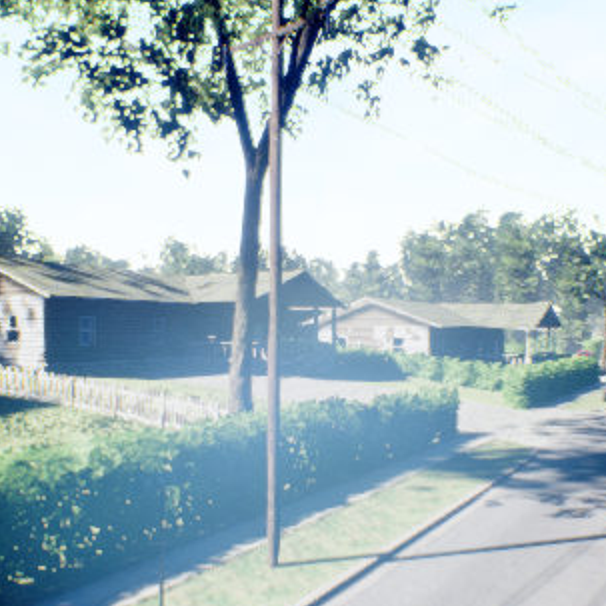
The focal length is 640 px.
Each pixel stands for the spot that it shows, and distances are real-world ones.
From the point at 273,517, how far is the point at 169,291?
31.5 metres

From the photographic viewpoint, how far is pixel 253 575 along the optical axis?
10.2 m

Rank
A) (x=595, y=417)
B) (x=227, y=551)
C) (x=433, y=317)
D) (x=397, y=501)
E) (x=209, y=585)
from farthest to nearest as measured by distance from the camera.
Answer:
(x=433, y=317), (x=595, y=417), (x=397, y=501), (x=227, y=551), (x=209, y=585)

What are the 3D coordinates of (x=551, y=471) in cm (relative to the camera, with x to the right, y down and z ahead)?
(740, 508, 1860)

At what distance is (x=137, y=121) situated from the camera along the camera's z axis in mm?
16954

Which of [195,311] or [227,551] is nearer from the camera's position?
[227,551]

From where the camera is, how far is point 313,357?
4364 centimetres

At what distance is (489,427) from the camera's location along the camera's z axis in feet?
88.6

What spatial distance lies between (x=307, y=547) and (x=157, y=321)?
32.2 m

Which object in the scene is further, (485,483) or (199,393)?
(199,393)

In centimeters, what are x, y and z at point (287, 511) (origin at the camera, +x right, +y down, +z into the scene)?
(-35, 468, 1391)

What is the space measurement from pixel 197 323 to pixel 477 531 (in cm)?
3072

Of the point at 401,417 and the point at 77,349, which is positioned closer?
the point at 401,417

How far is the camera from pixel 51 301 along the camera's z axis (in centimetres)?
3277

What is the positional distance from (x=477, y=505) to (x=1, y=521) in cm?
1039

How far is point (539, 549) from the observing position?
1178 cm

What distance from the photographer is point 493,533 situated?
1275 cm

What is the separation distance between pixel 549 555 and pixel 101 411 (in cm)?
1774

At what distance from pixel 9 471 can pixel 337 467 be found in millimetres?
9096

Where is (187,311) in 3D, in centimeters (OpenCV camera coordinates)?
(-733, 72, 4085)

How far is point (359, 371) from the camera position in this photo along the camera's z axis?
4666cm

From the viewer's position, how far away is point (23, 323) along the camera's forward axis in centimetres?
3344

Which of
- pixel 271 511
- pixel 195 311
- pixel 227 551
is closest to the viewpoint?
pixel 271 511
